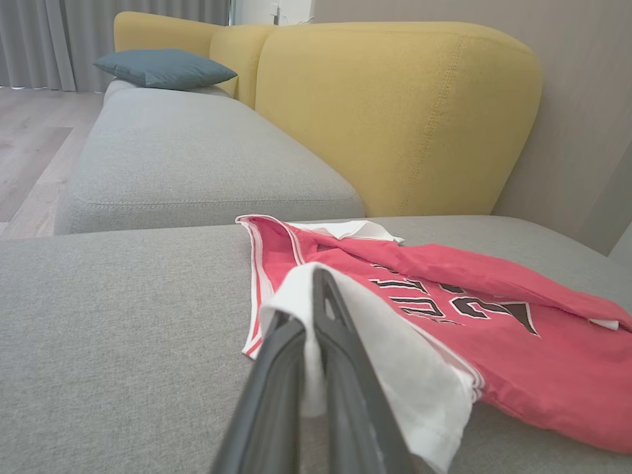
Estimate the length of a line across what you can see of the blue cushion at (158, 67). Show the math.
Actual size ≈ 65.1 cm
Edges: (94, 63), (236, 74)
Apparent size = √((236 - 94)² + (74 - 63)²) = 142 px
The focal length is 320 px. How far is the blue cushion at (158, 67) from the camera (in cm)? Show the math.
Depth = focal length × actual size / apparent size = 320 × 65.1 / 142 = 146.7 cm
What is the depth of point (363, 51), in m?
0.736
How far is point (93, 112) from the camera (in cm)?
224.1
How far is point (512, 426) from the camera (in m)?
0.207
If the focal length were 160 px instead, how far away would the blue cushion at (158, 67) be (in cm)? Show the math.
Depth = focal length × actual size / apparent size = 160 × 65.1 / 142 = 73.4 cm
